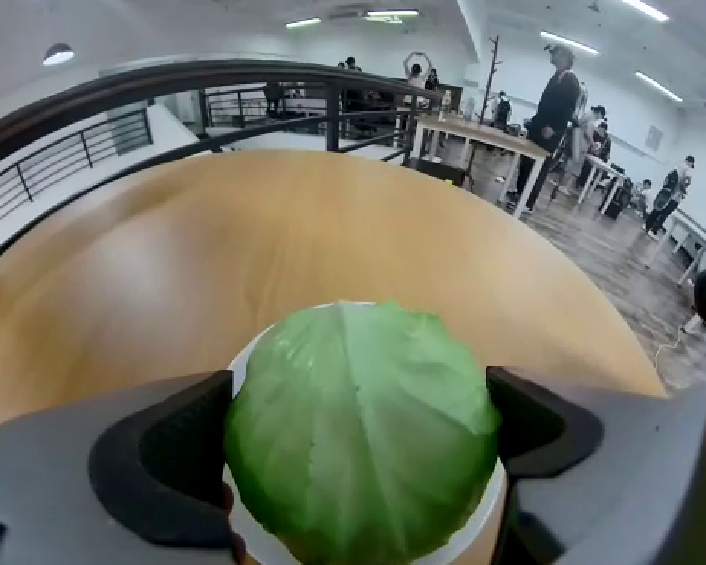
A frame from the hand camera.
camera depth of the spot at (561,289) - 7 in
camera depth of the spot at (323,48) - 171 in
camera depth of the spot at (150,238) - 8 in
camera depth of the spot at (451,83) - 165 in
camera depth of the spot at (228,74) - 19 in
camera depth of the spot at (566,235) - 80 in
